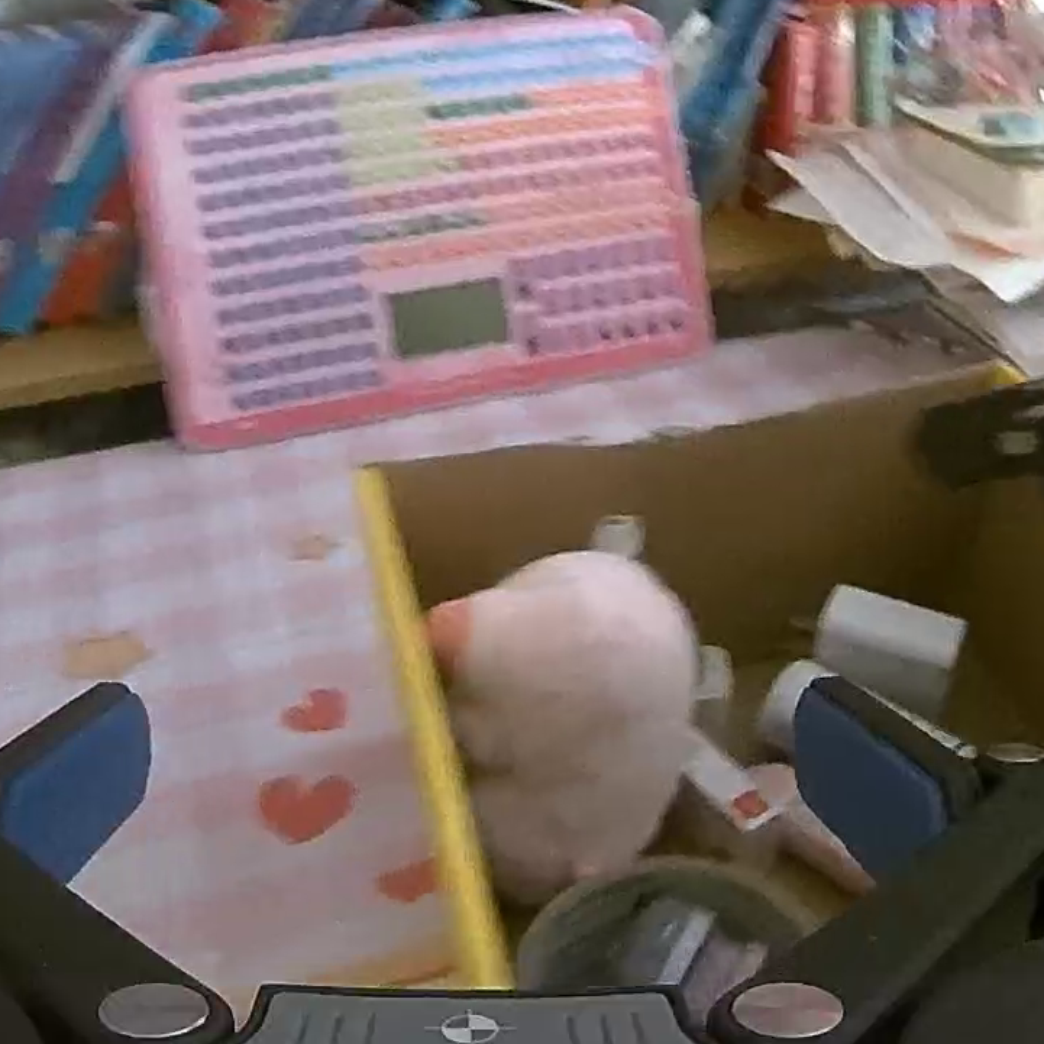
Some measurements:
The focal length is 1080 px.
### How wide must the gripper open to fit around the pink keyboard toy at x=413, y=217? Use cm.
about 22.0 cm

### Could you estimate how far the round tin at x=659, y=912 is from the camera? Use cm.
about 27.8 cm

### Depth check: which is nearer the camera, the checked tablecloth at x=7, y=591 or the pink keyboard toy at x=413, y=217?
the checked tablecloth

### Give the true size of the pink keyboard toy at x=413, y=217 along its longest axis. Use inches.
about 12.9 in

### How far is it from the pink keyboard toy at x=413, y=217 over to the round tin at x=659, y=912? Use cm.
about 42.7 cm

